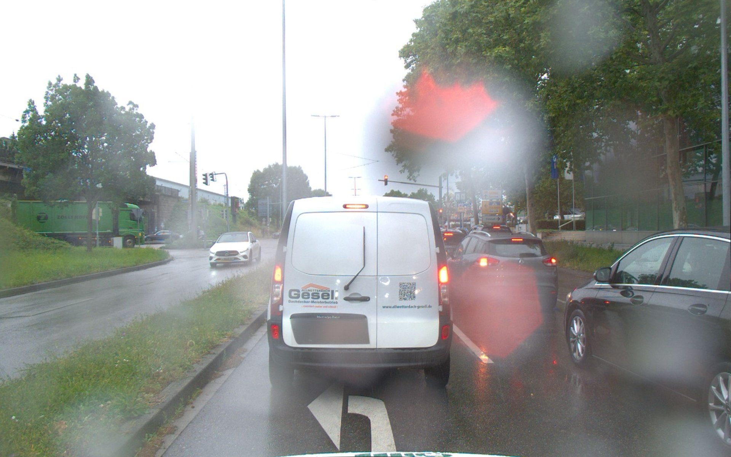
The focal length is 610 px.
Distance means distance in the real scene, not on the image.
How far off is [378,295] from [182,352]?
2.40m

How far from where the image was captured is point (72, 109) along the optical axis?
3008 cm

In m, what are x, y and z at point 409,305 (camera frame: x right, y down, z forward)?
(0.35, 0.69, 5.51)

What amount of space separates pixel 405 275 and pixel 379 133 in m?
1.22

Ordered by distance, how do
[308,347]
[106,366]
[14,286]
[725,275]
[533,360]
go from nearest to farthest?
[725,275], [308,347], [106,366], [533,360], [14,286]

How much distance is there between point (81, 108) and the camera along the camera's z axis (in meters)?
30.4

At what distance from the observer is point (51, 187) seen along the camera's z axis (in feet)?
96.6

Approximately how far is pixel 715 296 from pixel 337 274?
2986 mm

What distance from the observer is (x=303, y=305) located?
18.0ft

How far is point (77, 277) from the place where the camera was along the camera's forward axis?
21.1m

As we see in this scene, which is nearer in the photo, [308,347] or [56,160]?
[308,347]

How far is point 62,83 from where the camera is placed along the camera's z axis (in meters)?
31.3

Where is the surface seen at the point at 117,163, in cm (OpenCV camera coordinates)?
(-1252, -286, 3030)

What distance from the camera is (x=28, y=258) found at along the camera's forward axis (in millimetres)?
27177

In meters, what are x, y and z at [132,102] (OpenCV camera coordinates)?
(-12.23, -5.95, 31.43)

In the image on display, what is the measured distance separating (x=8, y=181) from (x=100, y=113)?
2394 centimetres

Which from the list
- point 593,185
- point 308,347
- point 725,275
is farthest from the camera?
point 593,185

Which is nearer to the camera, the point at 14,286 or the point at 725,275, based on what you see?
the point at 725,275

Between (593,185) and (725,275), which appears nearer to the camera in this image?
(725,275)

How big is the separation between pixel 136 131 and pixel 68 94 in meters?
3.97

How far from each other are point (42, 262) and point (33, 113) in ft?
33.8

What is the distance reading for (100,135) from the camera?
100 feet

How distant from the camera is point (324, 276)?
18.0 ft
